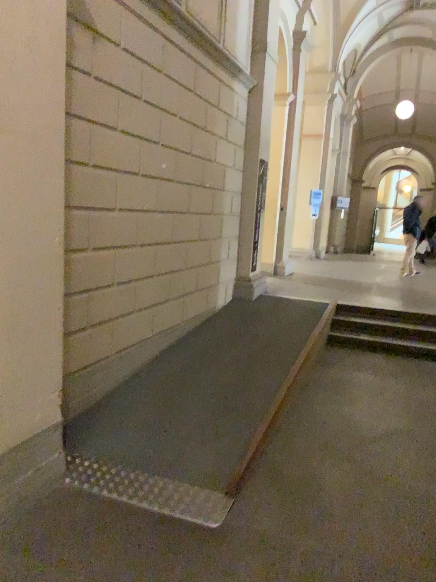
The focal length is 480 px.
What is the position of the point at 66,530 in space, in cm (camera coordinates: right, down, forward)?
(-72, 113, 227)

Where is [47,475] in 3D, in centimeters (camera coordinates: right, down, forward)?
(-91, 99, 257)

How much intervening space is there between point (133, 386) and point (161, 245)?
1277 millimetres

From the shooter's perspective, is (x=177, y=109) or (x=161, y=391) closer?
(x=161, y=391)

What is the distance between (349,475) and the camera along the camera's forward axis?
292 cm

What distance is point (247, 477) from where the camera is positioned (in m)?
2.81

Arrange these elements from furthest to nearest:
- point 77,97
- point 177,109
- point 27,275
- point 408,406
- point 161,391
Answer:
point 177,109, point 408,406, point 161,391, point 77,97, point 27,275

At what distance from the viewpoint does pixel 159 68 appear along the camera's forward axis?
13.0 feet

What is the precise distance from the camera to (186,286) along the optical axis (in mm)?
4988

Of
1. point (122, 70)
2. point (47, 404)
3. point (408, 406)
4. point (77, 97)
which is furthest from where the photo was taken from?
point (408, 406)

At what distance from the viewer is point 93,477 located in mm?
2688

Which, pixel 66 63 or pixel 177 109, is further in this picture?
pixel 177 109

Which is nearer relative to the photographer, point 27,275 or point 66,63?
point 27,275

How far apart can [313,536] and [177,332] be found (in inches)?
111

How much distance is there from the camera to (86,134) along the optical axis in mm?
3150

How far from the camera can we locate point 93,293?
134 inches

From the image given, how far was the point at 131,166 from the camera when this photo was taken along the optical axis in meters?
3.69

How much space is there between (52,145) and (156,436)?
188 cm

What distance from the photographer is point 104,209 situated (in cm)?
342

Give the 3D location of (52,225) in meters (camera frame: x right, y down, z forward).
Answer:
(-0.83, -0.32, 2.42)

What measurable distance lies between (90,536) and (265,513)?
2.86ft

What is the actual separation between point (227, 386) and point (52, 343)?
1710mm

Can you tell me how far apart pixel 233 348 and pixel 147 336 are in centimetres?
89
